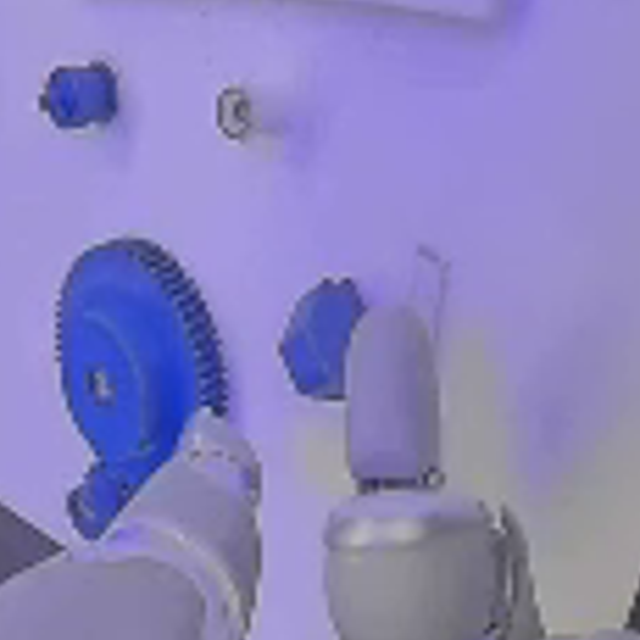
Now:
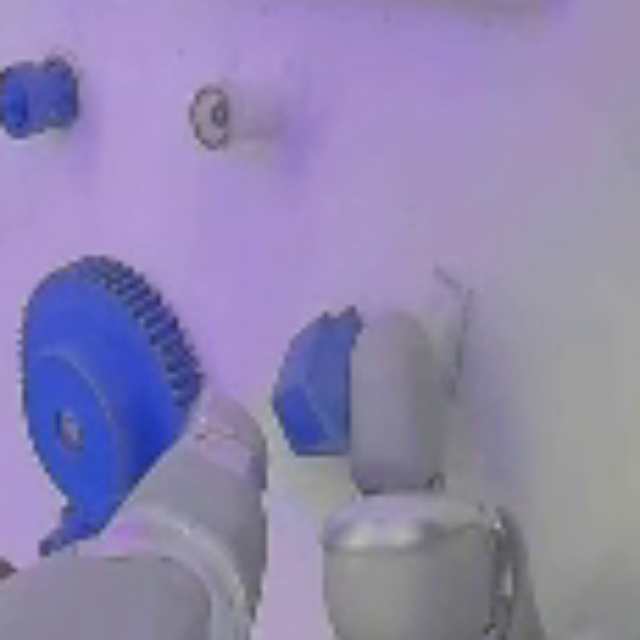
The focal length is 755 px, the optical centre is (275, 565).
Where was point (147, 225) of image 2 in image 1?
[176, 206]
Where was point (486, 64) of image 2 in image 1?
[461, 72]
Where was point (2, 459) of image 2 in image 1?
[36, 419]
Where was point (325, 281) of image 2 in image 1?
[327, 255]
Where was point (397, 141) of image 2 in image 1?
[388, 137]
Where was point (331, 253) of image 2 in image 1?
[331, 232]
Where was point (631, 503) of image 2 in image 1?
[585, 446]
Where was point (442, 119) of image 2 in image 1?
[424, 119]
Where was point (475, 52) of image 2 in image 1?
[452, 63]
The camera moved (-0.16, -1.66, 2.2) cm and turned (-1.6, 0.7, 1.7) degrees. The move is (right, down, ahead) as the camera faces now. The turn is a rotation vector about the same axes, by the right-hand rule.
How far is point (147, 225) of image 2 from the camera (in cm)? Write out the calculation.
Same point in image 1: (176, 206)
Lens distortion: too large to triangulate
Depth: about 15.5 cm
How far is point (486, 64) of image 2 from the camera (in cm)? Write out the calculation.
Same point in image 1: (461, 72)
Lens distortion: too large to triangulate
Depth: about 10.5 cm
